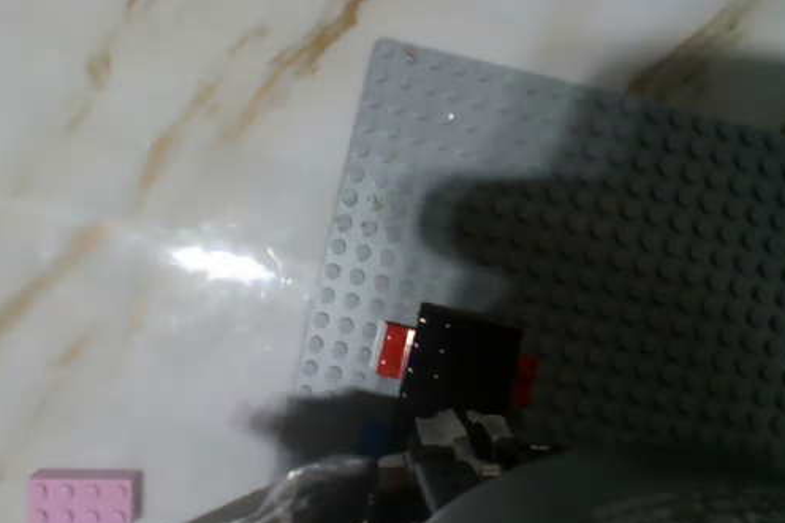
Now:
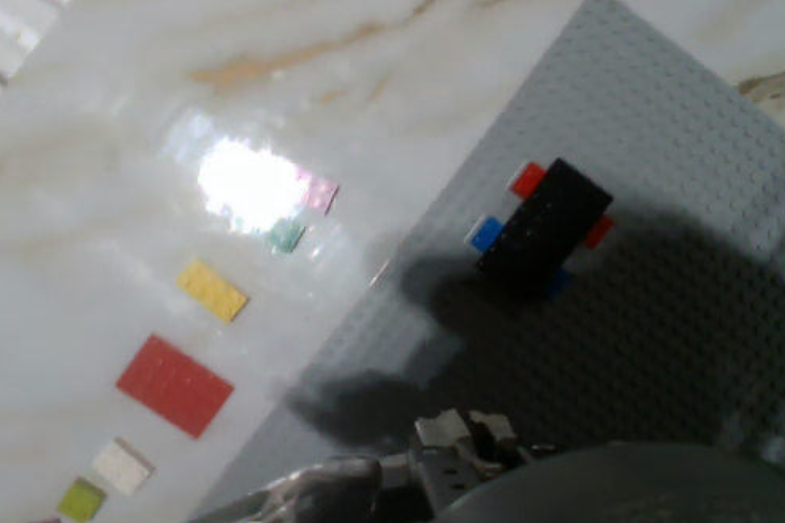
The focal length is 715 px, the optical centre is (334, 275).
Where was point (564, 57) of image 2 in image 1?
[369, 159]
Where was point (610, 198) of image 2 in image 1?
[518, 331]
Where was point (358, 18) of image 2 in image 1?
[63, 232]
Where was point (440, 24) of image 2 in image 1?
[180, 190]
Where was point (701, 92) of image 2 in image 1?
[581, 121]
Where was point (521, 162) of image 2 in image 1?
[375, 326]
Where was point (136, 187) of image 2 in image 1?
out of view
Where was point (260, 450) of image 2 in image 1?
out of view
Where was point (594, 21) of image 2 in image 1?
[387, 92]
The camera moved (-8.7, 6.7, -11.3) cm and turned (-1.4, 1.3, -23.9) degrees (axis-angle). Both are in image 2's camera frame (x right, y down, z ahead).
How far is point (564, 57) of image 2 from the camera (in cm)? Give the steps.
In image 1: (369, 159)
Lens distortion: small
Without the rotation = (369, 159) rotated by (1.4, -1.3, 23.9) degrees = (401, 163)
Shift in x = 401 - 564 = -163 px
Pixels from centre = 401 - 334 = 67 px
Depth = (focal length * move right - pixels from centre * move ahead) / shift = (715 * (-8.7) - 67 * (-11.3)) / (-163) = (-6220.5 - (-757.1)) / (-163) = -5463.4 / (-163) = 33.5 cm
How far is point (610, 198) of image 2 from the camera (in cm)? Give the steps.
In image 1: (518, 331)
Lens distortion: small
Without the rotation = (518, 331) rotated by (1.4, -1.3, 23.9) degrees = (466, 380)
Shift in y = 380 - 198 = 182 px
Pixels from centre = 380 - 275 = 105 px
Depth = (focal length * move down - pixels from centre * move ahead) / shift = (715 * 6.7 - 105 * (-11.3)) / 182 = (4790.5 - (-1186.5)) / 182 = 5977 / 182 = 32.8 cm
